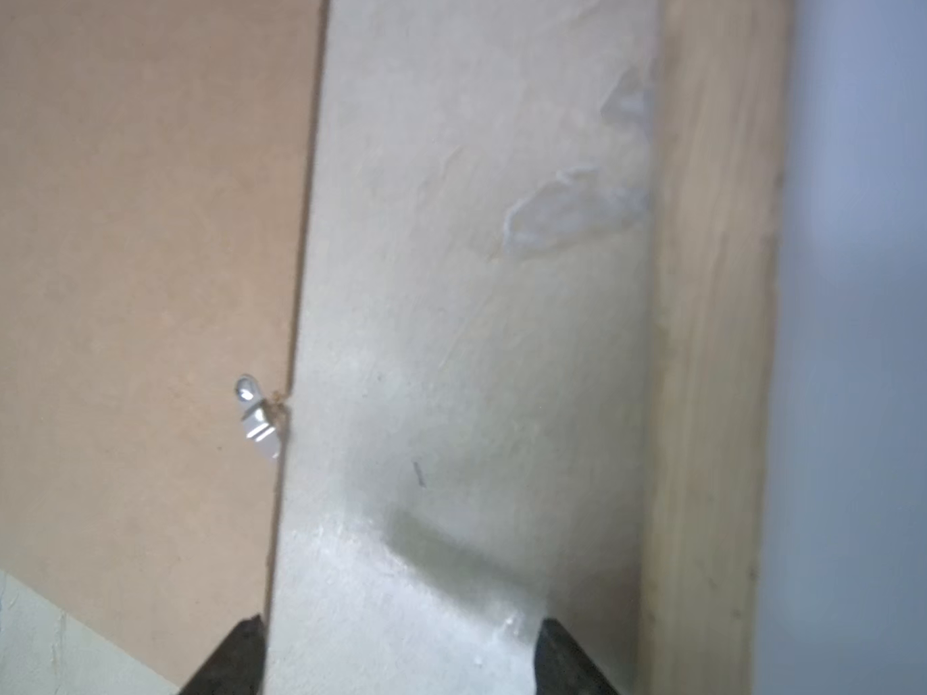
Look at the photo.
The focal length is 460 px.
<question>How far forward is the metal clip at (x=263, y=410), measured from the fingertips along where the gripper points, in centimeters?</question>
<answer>5.2</answer>
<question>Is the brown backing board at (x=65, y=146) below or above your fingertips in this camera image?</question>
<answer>Above.</answer>
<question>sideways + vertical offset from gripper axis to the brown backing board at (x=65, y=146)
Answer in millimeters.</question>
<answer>108 left, 88 up</answer>
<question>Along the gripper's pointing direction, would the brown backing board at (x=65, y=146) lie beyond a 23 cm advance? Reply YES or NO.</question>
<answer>NO.</answer>
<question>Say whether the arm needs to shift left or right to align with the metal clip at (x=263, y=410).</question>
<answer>left</answer>
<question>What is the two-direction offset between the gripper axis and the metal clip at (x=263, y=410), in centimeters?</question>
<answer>3.6 left, 2.5 up</answer>
